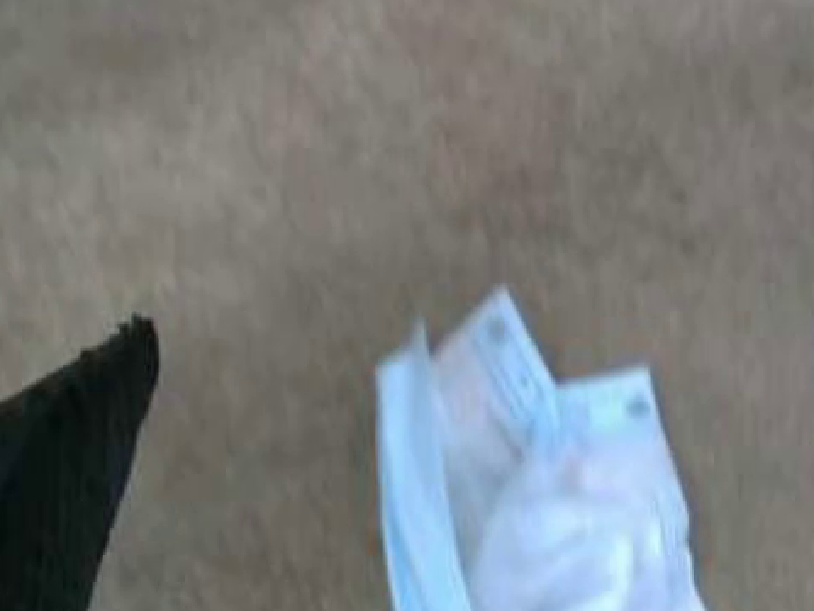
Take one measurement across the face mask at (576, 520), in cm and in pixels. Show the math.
Actual size: about 9.0 cm
Opposite edges: (390, 581), (679, 487)
Size in the image = sqrt((679 - 390)^2 + (581 - 487)^2) = 304 px
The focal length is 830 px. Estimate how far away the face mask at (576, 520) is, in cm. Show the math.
Depth = focal length * actual size / size in the image = 830 * 9.0 / 304 = 24.6 cm
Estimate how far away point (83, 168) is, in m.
0.346
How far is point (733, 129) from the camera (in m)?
0.314
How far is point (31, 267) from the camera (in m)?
0.328
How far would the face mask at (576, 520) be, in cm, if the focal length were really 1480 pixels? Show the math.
Depth = focal length * actual size / size in the image = 1480 * 9.0 / 304 = 43.8 cm
